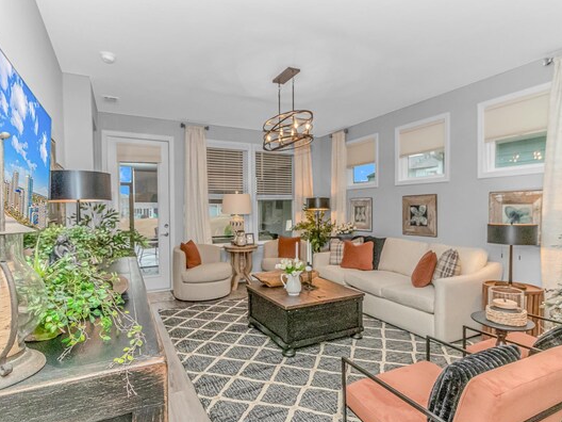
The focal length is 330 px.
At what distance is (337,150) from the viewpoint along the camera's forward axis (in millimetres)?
6124

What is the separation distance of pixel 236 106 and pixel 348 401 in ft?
13.2

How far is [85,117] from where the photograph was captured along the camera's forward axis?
3536 mm

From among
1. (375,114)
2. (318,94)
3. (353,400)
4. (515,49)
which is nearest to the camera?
(353,400)

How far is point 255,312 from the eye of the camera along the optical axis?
143 inches

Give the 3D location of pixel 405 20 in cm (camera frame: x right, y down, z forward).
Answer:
(98, -150, 263)

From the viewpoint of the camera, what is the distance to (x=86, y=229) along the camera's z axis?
2053 millimetres

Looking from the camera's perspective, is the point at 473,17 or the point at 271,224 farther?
the point at 271,224

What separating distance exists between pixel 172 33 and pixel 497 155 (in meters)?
3.65

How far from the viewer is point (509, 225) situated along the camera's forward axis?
121 inches

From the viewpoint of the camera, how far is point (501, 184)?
144 inches

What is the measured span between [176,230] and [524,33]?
5.03 metres

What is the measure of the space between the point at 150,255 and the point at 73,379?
500 cm

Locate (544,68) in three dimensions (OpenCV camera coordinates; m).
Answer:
(2.64, -1.42, 3.31)

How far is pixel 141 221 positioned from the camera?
5.39 metres

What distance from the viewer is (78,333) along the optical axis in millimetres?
1070

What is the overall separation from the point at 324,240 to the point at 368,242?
36.1 inches

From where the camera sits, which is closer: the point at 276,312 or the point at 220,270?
the point at 276,312

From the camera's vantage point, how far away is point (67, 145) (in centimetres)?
342

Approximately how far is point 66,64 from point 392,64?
3.28 meters

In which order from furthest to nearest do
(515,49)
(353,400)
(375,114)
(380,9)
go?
(375,114), (515,49), (380,9), (353,400)

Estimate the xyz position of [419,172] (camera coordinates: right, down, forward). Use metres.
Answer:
(2.01, -0.56, 4.77)
